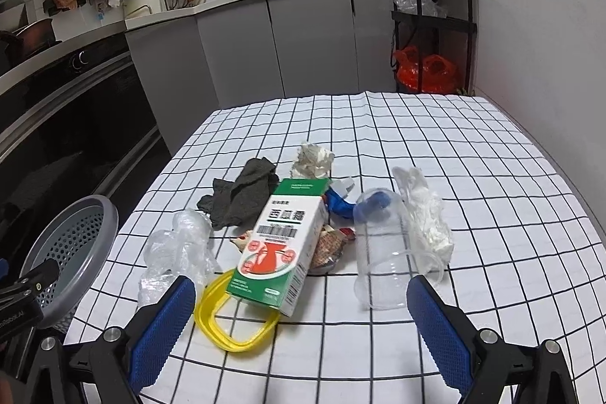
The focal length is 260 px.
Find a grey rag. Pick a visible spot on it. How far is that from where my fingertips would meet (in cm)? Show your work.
Where the fingertips would meet: at (303, 284), depth: about 12.9 cm
Grey rag: at (236, 204), depth: about 27.3 cm
Ahead = object depth - fingertip depth = 27.3 - 12.9 = 14.4 cm
Right of the fingertips: about -7.0 cm
Down from the fingertips: about -4.4 cm
Straight-line distance = sqrt(ahead^2 + right^2 + down^2) = sqrt(14.4^2 + (-7.0)^2 + (-4.4)^2) = 16.6 cm
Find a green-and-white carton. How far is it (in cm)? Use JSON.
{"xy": [269, 274], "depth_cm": 18.8}
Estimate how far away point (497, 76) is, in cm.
50.5
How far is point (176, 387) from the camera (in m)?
0.17
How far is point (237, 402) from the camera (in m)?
0.16
